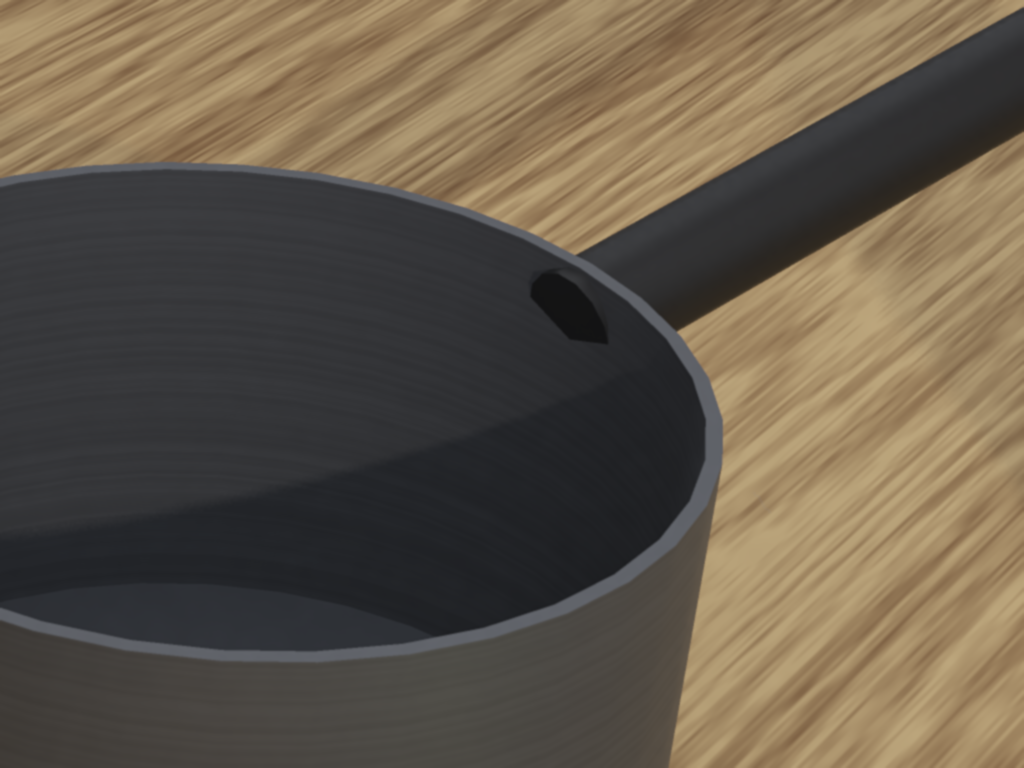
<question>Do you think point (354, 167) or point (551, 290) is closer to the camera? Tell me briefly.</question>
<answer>Point (551, 290) is nearer the lens.</answer>
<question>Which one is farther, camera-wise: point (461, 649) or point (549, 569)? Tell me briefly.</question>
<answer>Point (549, 569) is more distant.</answer>
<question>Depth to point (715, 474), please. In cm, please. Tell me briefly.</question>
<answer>Around 69.8cm.</answer>
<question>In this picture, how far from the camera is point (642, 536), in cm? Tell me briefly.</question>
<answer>Estimated at 75.4cm.</answer>
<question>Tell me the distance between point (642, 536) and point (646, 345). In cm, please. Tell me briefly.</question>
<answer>That's roughly 3.6cm.</answer>
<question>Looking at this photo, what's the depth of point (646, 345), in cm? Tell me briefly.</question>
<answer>Roughly 74.5cm.</answer>
